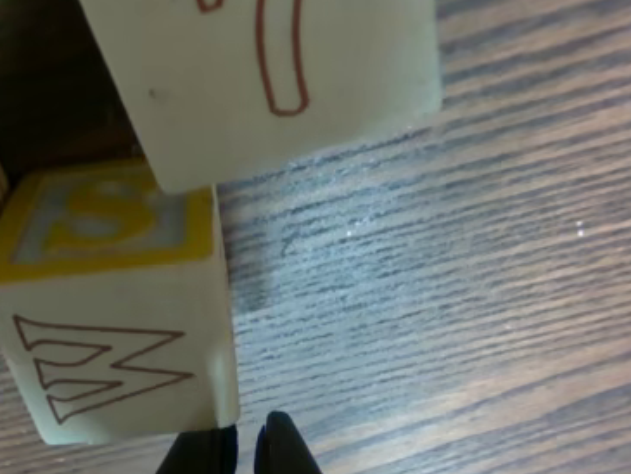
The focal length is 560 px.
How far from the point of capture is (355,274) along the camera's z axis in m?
0.108

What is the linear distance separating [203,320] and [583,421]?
113mm

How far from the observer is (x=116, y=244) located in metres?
0.067

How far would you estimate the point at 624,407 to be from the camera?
0.471 feet

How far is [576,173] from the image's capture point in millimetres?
103

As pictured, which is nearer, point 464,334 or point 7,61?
point 7,61

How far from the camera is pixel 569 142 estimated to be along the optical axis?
3.93 inches

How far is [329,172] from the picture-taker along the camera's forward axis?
9.5 cm

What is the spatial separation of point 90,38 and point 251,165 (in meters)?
0.037

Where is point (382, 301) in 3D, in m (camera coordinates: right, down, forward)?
(0.013, 0.013, 0.113)

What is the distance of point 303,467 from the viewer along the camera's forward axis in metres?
0.072

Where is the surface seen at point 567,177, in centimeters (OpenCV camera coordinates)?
(4.2, -1.0, 10.4)

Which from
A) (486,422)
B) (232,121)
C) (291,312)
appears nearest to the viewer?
(232,121)

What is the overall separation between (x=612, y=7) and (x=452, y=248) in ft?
0.144

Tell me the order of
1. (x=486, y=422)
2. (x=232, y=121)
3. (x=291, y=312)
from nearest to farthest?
1. (x=232, y=121)
2. (x=291, y=312)
3. (x=486, y=422)

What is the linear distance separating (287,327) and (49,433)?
50 mm

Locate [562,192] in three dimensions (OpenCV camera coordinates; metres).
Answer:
(0.042, -0.008, 0.105)

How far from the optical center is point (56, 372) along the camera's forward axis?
69 mm

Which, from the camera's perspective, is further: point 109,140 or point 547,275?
point 547,275

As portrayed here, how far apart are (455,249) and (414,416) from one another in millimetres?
46

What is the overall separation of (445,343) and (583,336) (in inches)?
1.17

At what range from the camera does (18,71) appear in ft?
0.250

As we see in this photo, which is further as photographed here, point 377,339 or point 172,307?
point 377,339
